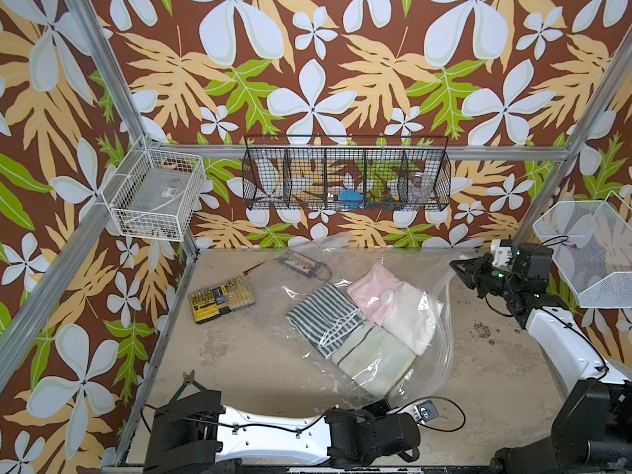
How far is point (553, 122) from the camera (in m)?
0.90
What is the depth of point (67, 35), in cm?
68.7
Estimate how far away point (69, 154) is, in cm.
68.8
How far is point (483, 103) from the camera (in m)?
0.86
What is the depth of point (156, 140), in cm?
93.8
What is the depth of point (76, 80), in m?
0.71
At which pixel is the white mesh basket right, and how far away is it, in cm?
(608, 258), 82.8 cm
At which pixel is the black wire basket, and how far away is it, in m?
(287, 173), 0.985 m
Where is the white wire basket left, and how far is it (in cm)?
(150, 190), 89.0 cm
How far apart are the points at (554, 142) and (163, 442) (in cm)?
116.5
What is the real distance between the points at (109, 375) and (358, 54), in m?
0.97
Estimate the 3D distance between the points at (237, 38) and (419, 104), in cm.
46.0
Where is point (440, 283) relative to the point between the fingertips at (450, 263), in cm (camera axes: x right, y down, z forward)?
-3.2, 5.1, -2.4
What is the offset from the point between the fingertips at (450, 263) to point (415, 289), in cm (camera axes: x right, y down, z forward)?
-7.0, 6.7, 7.6
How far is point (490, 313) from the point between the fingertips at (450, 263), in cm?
17.2
